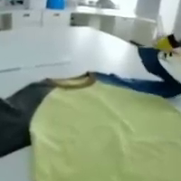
Going straight from point (135, 171) to the flat white sheet at (19, 67) covers 0.43 m.
The extra depth of point (147, 12) over point (135, 171) is 3.86 m.
The camera is separated from the flat white sheet at (19, 67) by 0.53 m.
The range from the camera to point (116, 17) is 2.94 m.
Of point (116, 135) and point (132, 0), the more distant from the viewpoint is point (132, 0).
Point (143, 117) has a depth from the camera of 0.39 m.
